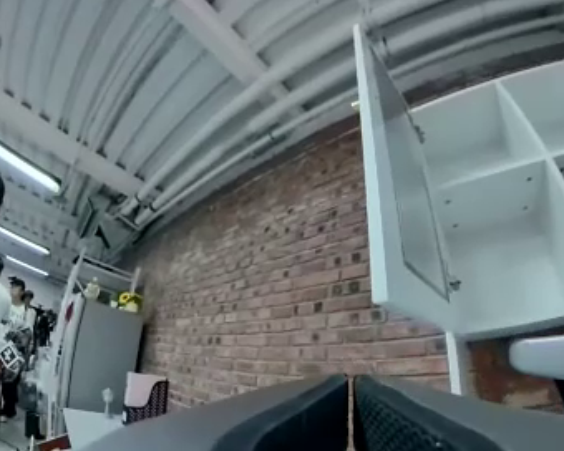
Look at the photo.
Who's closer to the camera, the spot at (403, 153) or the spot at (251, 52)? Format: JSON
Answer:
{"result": "spot at (403, 153)"}
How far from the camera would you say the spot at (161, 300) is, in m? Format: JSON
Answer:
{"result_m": 2.01}
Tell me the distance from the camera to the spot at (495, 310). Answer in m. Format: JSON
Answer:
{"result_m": 0.45}
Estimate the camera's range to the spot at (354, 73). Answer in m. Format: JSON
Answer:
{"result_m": 1.15}
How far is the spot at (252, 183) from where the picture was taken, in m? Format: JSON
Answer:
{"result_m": 1.79}
